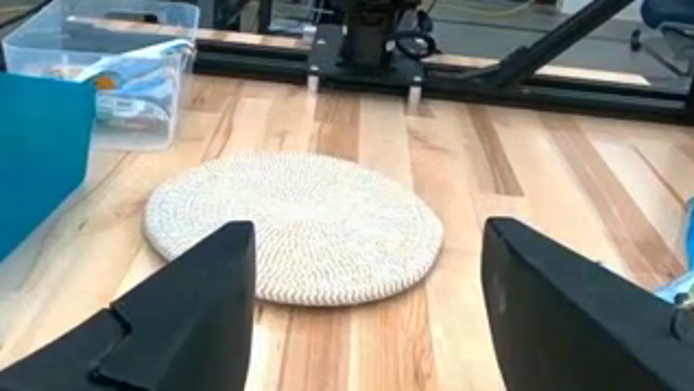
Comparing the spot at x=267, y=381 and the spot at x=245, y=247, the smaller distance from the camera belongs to the spot at x=245, y=247.
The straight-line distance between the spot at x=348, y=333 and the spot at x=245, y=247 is 302 millimetres.
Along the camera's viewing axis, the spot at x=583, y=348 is 77 millimetres out.
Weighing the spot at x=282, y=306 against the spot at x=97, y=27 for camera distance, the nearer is the spot at x=282, y=306.
